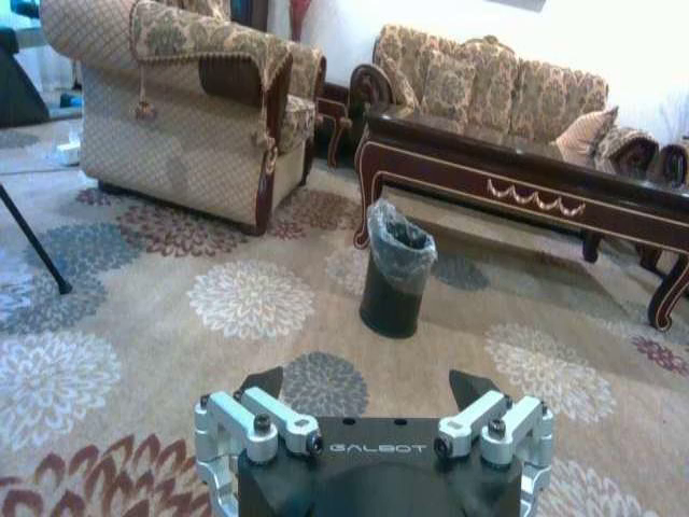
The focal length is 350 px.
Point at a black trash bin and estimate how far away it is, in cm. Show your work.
Position in the image: (403, 257)
Endpoints: (368, 267), (428, 272)
Apparent size = sqrt((428 - 368)^2 + (272 - 267)^2) = 60 px
Actual size ≈ 21.3 cm
Depth = focal length * actual size / apparent size = 350 * 21.3 / 60 = 124.2 cm
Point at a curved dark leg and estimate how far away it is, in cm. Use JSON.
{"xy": [663, 301], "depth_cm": 169.8}
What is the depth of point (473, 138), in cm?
161.4
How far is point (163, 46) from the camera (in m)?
1.366
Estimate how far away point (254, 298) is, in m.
1.298
